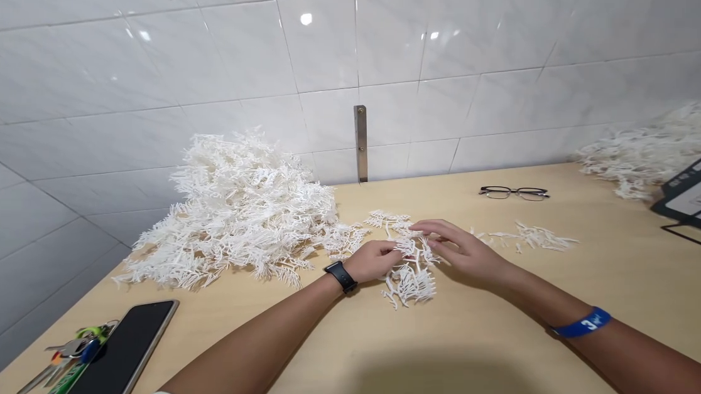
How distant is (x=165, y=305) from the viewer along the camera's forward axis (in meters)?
0.310

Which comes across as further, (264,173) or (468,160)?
(468,160)

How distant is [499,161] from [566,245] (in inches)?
17.31

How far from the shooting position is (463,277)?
1.008ft

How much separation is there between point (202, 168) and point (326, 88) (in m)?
0.380

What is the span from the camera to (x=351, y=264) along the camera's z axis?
31.5 cm

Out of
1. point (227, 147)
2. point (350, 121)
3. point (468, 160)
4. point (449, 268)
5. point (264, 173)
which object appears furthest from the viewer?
point (468, 160)

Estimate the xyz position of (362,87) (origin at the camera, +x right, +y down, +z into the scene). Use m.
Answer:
(0.028, -0.361, 0.495)

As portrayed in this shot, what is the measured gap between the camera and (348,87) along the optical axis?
19.13 inches

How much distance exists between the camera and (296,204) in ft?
1.245

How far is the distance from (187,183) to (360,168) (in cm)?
47.3

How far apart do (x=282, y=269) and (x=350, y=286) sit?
5.76 inches

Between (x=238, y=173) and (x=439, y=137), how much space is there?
1.906 ft

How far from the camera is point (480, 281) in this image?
297 millimetres

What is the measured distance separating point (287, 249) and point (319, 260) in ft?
0.232

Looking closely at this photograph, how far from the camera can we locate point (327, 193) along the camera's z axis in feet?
1.436

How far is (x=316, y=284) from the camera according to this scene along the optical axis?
0.951 feet

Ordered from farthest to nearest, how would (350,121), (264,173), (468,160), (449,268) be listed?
(468,160)
(350,121)
(264,173)
(449,268)

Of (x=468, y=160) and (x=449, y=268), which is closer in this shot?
(x=449, y=268)

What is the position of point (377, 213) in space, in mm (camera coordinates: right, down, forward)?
(63, 53, 491)

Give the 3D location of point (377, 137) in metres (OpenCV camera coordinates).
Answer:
(0.076, -0.235, 0.605)

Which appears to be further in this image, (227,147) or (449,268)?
(227,147)

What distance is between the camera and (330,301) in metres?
0.284
